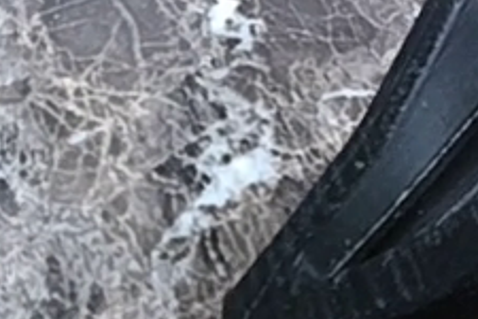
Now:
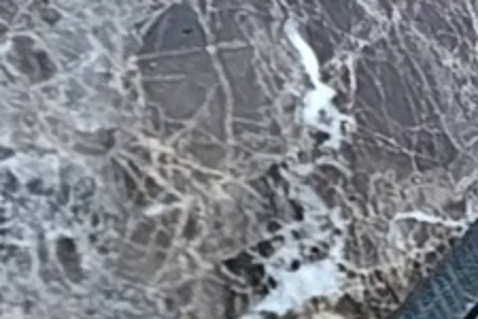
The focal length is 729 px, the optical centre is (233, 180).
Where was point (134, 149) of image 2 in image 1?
[50, 90]
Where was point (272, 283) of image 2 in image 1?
[206, 179]
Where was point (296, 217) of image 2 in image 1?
[219, 117]
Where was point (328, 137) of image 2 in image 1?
[239, 41]
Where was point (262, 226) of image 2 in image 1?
[186, 131]
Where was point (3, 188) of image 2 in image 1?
out of view
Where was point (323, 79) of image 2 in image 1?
out of view
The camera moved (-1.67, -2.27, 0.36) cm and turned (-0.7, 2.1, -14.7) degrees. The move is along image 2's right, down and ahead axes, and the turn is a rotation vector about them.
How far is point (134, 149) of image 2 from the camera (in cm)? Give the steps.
Match in image 1: (50, 90)
Lens distortion: small
With the camera's turn undone = (50, 90) rotated by (0.7, -2.1, 14.7) degrees = (52, 33)
Shift in y = 33 − 149 = -116 px
Pixels from centre = 33 − 180 = -147 px
Depth = (focal length × move down − pixels from centre × move ahead) / shift = (729 × (-2.27) − (-147) × 0.36) / (-116) = (-1654.83 − (-52.92)) / (-116) = -1601.91 / (-116) = 13.8 cm
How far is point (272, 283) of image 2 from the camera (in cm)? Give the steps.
Match in image 1: (206, 179)
Lens distortion: small
With the camera's turn undone = (206, 179) rotated by (0.7, -2.1, 14.7) degrees = (182, 160)
Shift in y = 160 − 283 = -123 px
Pixels from centre = 160 − 180 = -20 px
Depth = (focal length × move down − pixels from centre × move ahead) / shift = (729 × (-2.27) − (-20) × 0.36) / (-123) = (-1654.83 − (-7.2)) / (-123) = -1647.63 / (-123) = 13.4 cm
